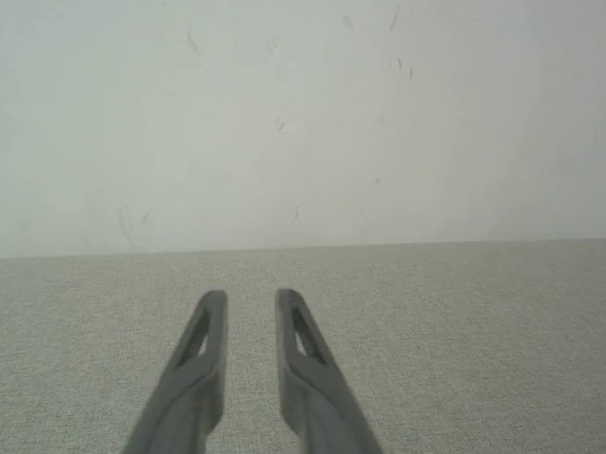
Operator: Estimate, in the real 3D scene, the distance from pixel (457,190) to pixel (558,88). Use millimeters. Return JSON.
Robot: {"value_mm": 206}
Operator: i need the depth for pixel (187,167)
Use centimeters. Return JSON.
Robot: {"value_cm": 62}
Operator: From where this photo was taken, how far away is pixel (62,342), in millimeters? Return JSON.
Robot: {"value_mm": 325}
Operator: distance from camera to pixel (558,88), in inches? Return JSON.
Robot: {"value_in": 27}
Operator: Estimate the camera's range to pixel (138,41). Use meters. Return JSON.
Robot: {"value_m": 0.54}
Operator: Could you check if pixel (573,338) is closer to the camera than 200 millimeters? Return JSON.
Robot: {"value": false}
